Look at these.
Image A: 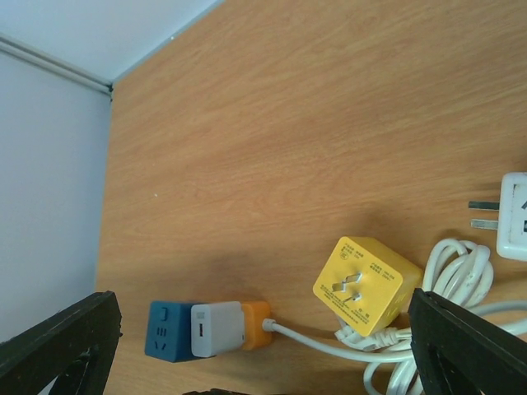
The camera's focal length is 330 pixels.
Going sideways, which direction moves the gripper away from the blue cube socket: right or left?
right

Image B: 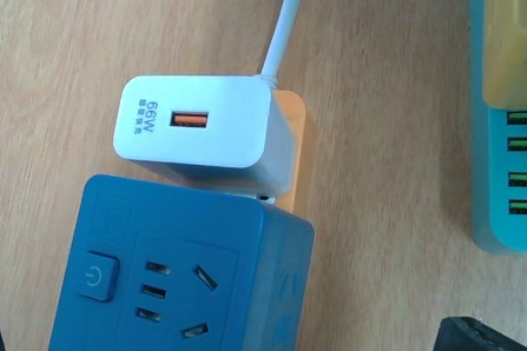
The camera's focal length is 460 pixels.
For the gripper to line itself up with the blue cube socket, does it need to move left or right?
left

